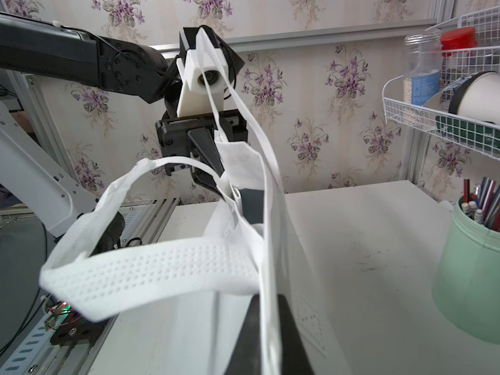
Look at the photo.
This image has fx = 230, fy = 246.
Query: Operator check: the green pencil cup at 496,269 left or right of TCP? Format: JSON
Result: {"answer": "right"}
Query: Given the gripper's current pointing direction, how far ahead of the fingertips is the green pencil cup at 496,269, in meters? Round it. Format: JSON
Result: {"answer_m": 0.14}
